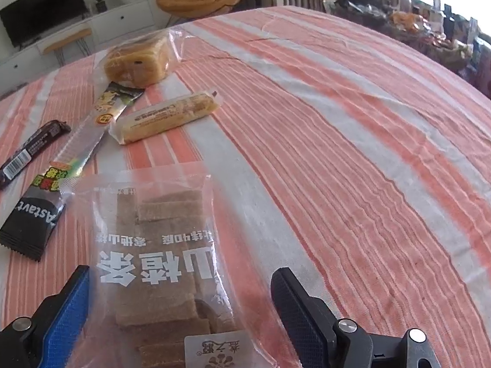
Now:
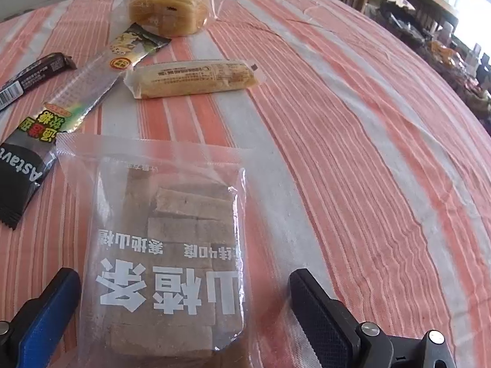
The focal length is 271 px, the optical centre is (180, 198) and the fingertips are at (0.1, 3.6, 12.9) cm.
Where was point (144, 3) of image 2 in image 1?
[115, 63]
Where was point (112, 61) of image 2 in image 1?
[98, 118]
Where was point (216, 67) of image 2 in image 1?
[181, 102]
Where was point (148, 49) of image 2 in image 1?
[126, 102]
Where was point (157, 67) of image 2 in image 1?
[134, 115]
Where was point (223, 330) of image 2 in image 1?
[204, 293]
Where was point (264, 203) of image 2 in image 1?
[233, 200]
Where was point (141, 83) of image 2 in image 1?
[122, 131]
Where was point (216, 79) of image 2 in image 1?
[183, 113]
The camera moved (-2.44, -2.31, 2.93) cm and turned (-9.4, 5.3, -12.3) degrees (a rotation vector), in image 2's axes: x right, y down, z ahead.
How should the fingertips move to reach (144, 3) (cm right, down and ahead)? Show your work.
Match in image 1: (115, 63)
Lens distortion: too large to triangulate
Depth by eye ~ 21.3 cm
Right of the camera ~ -3.5 cm
Down from the camera ~ -19.1 cm
Offset = (right, down, depth) - fingertips = (-3.5, -19.1, 21.3) - (0.1, 3.6, 12.9) = (-3.6, -22.7, 8.4) cm
Between the fingers? no
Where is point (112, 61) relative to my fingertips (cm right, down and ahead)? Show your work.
Match in image 1: (98, 118)
Lens distortion: too large to triangulate
Depth by eye ~ 19.1 cm
Right of the camera ~ -5.4 cm
Down from the camera ~ -10.9 cm
Offset = (right, down, depth) - fingertips = (-5.4, -10.9, 19.1) - (0.1, 3.6, 12.9) = (-5.5, -14.5, 6.2) cm
Between the fingers? no
